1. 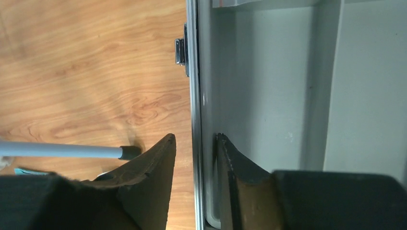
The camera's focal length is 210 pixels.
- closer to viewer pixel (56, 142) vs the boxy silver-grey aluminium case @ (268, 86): the boxy silver-grey aluminium case @ (268, 86)
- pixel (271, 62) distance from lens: 0.181 m
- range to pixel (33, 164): 0.322 m
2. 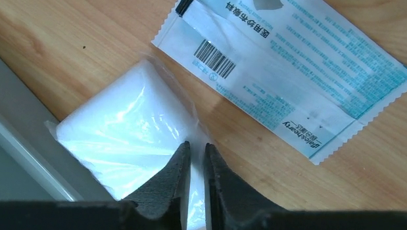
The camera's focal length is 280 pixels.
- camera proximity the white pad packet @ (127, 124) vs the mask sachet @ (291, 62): the mask sachet
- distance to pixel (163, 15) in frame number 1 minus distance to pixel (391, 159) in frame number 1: 0.046 m
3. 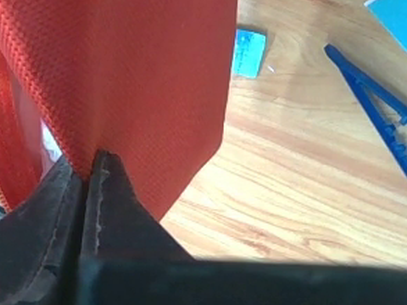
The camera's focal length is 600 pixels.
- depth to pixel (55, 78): 0.118 m
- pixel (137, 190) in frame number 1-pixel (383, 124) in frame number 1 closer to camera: pixel (137, 190) in frame number 1
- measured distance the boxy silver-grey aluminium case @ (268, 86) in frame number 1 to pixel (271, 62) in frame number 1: 0.021 m
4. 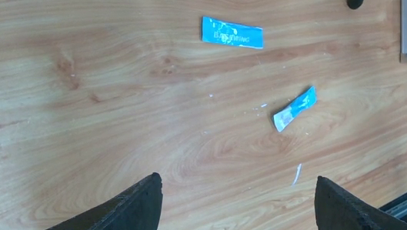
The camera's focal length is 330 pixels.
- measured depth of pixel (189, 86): 0.353 m
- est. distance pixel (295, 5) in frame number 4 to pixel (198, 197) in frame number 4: 0.254 m
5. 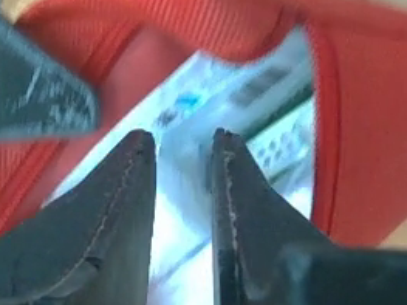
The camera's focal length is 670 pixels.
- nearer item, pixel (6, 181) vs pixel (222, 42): pixel (222, 42)
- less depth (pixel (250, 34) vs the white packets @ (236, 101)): pixel (250, 34)
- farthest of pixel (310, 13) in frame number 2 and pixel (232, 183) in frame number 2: pixel (310, 13) in frame number 2
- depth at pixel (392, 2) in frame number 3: 0.253 m
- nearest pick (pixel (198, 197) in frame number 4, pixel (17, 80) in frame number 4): pixel (17, 80) in frame number 4
